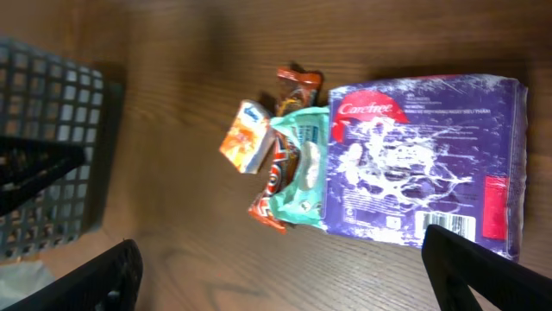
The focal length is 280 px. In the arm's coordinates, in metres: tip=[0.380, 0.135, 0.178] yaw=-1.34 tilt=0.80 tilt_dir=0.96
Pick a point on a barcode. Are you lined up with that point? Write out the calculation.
Barcode: at (459, 224)
Where the gripper would land if it went straight down: (378, 223)
Error right in the image ≈ 0.050 m
Error up in the image ≈ 0.003 m
Image right, in the arm's axes = (cos(yaw), sin(yaw)) = (cos(-1.34), sin(-1.34)) = (0.229, -0.973)
Image up, in the arm's axes = (-sin(yaw), cos(yaw)) = (0.973, 0.229)
Move = error right × image right + error up × image up = 0.050 × (0.229, -0.973) + 0.003 × (0.973, 0.229) = (0.014, -0.048) m
New position = tip + move = (0.380, 0.135) + (0.014, -0.048) = (0.394, 0.087) m
Distance to move = √(0.014² + (-0.048)²) = 0.050 m
Lined up (within 0.02 m)? 0.050 ≥ 0.02, so no
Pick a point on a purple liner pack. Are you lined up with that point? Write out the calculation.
Purple liner pack: at (426, 145)
Where the gripper would land if it went straight down: (378, 223)
Error right in the image ≈ 0.036 m
Error up in the image ≈ 0.052 m
Image right, in the arm's axes = (cos(yaw), sin(yaw)) = (cos(-1.34), sin(-1.34)) = (0.229, -0.973)
Image up, in the arm's axes = (-sin(yaw), cos(yaw)) = (0.973, 0.229)
Move = error right × image right + error up × image up = 0.036 × (0.229, -0.973) + 0.052 × (0.973, 0.229) = (0.059, -0.023) m
New position = tip + move = (0.380, 0.135) + (0.059, -0.023) = (0.439, 0.112) m
Distance to move = √(0.059² + (-0.023)²) = 0.063 m
Lined up (within 0.02 m)? 0.063 ≥ 0.02, so no
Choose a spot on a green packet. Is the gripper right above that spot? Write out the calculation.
Green packet: at (296, 203)
Where the gripper would land if it went straight down: (378, 223)
Error right in the image ≈ -0.076 m
Error up in the image ≈ 0.012 m
Image right, in the arm's axes = (cos(yaw), sin(yaw)) = (cos(-1.34), sin(-1.34)) = (0.229, -0.973)
Image up, in the arm's axes = (-sin(yaw), cos(yaw)) = (0.973, 0.229)
Move = error right × image right + error up × image up = -0.076 × (0.229, -0.973) + 0.012 × (0.973, 0.229) = (-0.006, 0.077) m
New position = tip + move = (0.380, 0.135) + (-0.006, 0.077) = (0.374, 0.212) m
Distance to move = √((-0.006)² + 0.077²) = 0.077 m
Lined up (within 0.02 m)? 0.077 ≥ 0.02, so no
